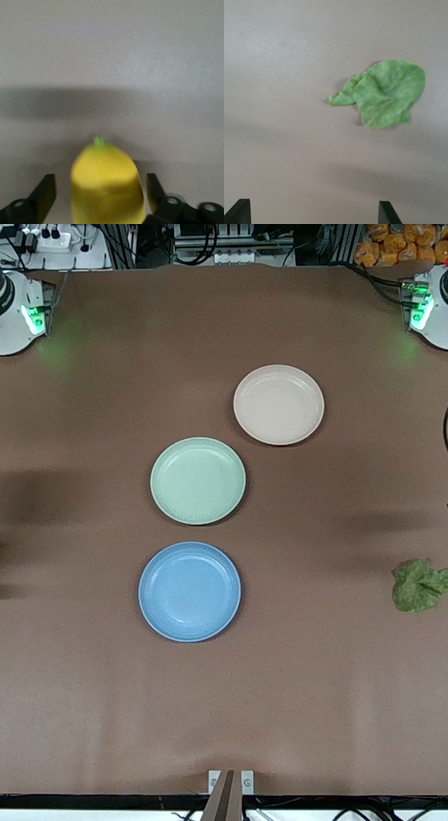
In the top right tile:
Relative to the camera, the lettuce at (386, 93) sits at a depth of 0.325 m.
From the image, the width of the lettuce at (386, 93) is estimated at 0.101 m.
